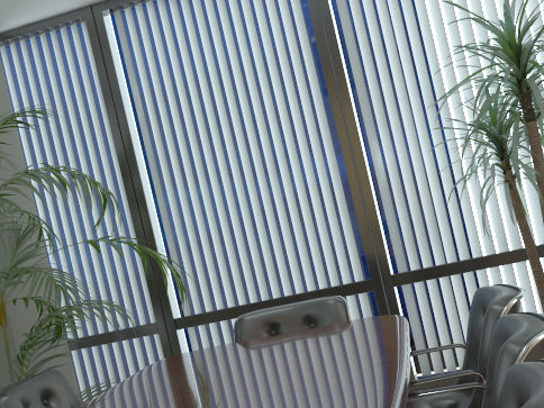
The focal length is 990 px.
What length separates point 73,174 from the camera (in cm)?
504

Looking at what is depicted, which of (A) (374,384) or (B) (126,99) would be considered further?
(B) (126,99)

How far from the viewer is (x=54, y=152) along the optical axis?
711 cm

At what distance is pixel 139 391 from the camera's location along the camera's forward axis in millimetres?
4293

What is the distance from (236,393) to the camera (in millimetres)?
3766

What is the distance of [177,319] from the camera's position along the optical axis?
686 cm

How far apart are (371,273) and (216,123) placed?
4.79 feet

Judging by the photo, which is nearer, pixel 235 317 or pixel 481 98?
pixel 481 98

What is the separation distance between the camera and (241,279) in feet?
22.6

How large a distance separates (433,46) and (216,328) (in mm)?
2370

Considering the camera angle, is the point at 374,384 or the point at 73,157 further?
the point at 73,157

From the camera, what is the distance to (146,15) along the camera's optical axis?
22.7ft

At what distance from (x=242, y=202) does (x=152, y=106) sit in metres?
0.92

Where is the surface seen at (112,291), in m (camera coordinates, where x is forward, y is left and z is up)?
(7.04, 1.14, -0.63)

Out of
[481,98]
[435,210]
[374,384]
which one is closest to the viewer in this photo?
[374,384]

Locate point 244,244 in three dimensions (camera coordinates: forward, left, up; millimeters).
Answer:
(6816, 192, -279)

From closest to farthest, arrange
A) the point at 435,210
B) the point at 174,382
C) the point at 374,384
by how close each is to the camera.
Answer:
the point at 374,384 → the point at 174,382 → the point at 435,210

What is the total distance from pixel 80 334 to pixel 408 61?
298 cm

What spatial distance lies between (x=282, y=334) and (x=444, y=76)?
2.33 meters

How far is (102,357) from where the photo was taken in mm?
7116

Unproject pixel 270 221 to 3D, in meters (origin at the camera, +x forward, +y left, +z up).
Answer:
(6.81, 0.02, -0.12)

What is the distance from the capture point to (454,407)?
14.4 feet

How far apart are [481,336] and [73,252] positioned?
380 cm
